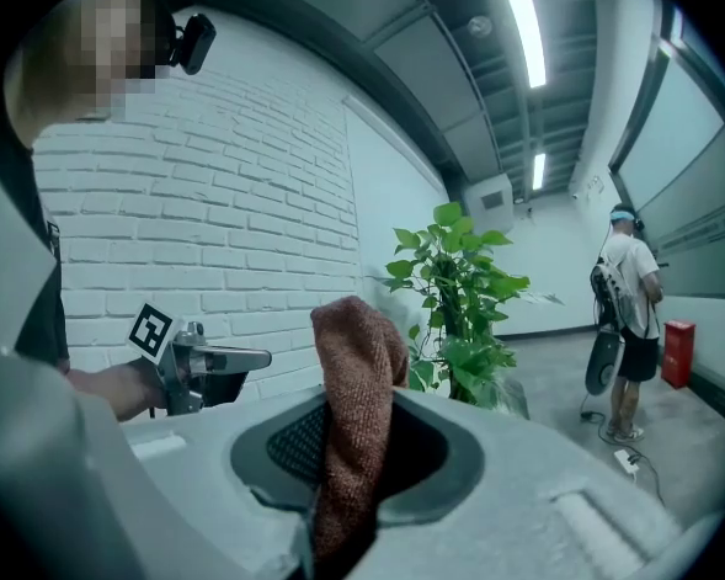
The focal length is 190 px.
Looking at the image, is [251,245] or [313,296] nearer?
[251,245]

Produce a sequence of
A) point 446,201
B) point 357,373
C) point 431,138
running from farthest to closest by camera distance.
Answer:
point 446,201 → point 431,138 → point 357,373

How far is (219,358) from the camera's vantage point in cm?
19.3

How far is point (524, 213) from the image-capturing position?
314.3cm

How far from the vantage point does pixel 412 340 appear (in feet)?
3.544

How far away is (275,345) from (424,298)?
103.9cm

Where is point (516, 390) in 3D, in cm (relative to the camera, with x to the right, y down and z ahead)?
(40.7, 26.7, 37.2)

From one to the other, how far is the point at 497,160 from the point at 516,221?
1.750 meters

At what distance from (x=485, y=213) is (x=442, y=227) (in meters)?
3.336

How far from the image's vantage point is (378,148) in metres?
1.229

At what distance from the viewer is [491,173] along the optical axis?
7.781 feet

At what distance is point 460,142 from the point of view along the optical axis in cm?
181.2

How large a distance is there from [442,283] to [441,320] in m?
0.195

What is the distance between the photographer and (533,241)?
3027 mm

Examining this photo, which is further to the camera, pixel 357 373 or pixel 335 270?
pixel 335 270

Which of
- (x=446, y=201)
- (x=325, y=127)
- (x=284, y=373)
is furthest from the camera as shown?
(x=446, y=201)

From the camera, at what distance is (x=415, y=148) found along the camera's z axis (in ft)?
6.655

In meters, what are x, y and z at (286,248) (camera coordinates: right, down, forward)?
(-0.258, -0.142, 0.597)

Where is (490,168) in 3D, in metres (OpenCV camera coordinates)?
(1.988, -1.904, 2.251)

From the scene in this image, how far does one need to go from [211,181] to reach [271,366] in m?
0.591

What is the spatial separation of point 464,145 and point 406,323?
2.450m

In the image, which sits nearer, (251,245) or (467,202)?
(251,245)

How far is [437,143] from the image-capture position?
83.46 inches
